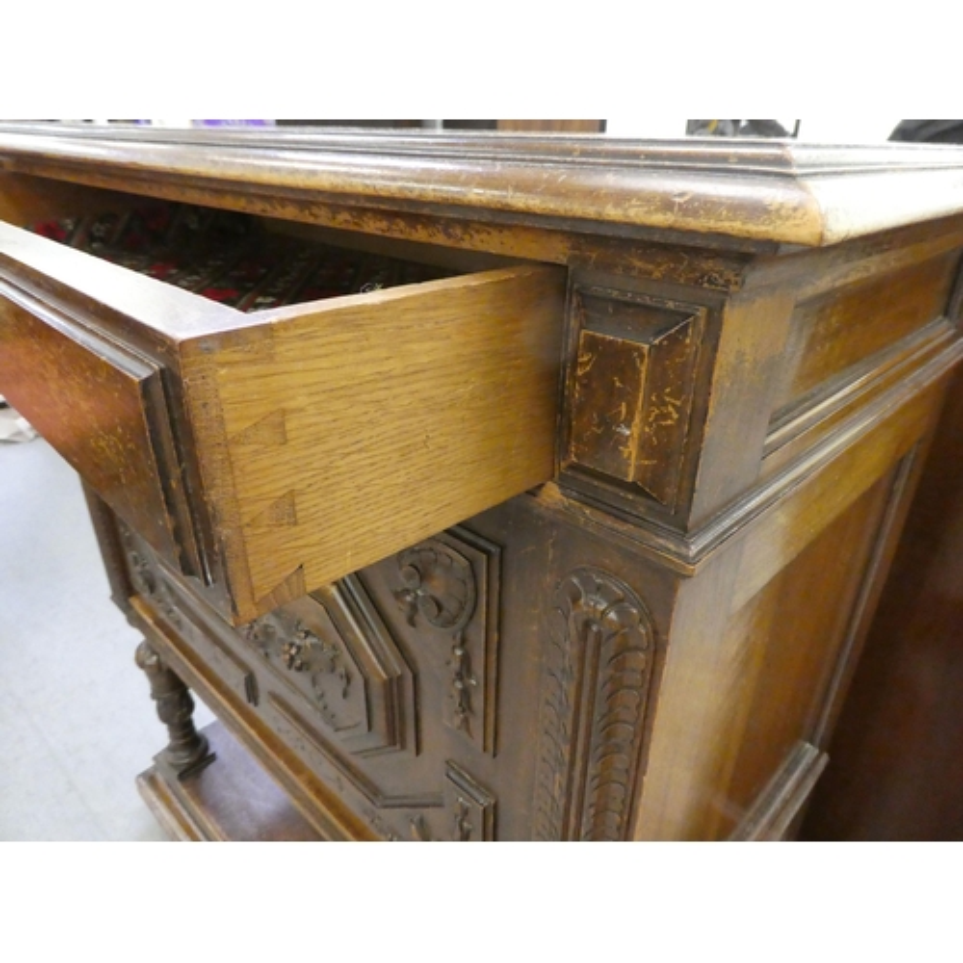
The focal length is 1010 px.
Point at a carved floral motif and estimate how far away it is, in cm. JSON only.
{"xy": [303, 655], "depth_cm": 106.5}
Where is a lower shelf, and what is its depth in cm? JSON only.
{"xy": [224, 800], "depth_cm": 160.1}
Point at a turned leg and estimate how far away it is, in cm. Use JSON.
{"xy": [174, 715], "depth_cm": 162.4}
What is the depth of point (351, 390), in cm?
62.3
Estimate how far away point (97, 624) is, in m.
2.18
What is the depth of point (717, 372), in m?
0.65
